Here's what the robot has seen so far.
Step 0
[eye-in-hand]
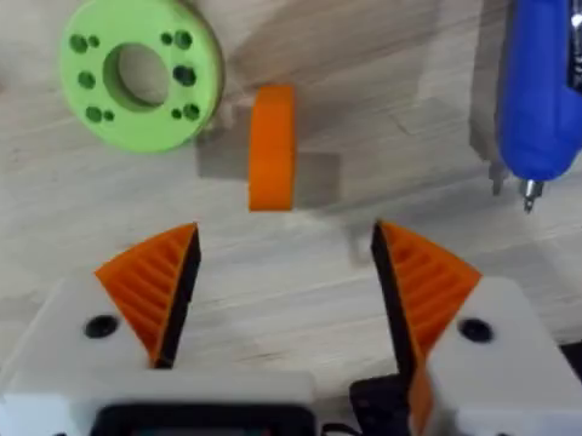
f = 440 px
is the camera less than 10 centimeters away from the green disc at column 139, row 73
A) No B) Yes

A

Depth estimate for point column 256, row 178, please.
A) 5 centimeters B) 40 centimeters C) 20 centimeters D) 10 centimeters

C

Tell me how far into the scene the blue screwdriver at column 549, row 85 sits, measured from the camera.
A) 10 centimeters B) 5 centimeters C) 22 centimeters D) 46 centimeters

C

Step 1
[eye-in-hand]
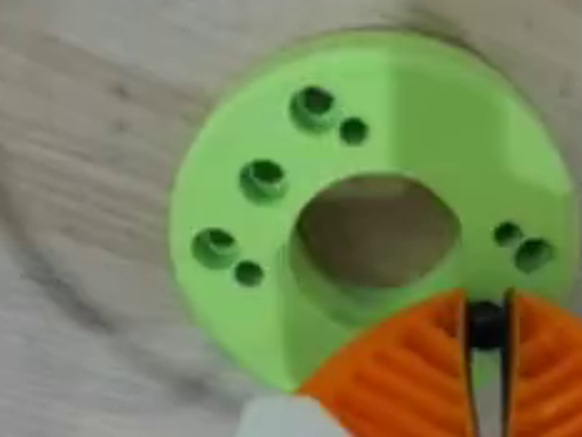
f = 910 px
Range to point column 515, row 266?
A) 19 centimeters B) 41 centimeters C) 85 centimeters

A

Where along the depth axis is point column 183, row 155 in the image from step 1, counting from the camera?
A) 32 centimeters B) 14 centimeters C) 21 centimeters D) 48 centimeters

C

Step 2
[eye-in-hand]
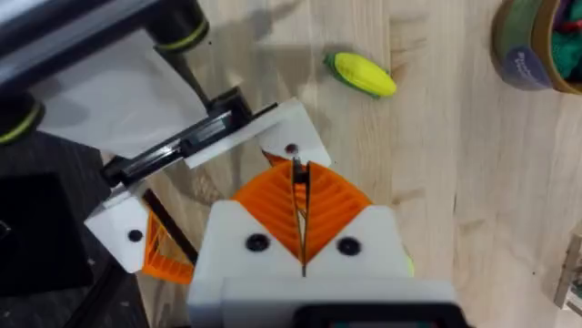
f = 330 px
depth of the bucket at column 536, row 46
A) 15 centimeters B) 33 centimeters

B

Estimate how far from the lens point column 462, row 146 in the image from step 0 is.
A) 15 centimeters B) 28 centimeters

B

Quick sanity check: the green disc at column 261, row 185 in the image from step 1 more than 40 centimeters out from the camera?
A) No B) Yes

A

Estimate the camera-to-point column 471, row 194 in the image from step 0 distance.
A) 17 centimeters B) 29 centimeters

B

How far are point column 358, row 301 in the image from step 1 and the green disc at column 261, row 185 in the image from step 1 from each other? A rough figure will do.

4 centimeters

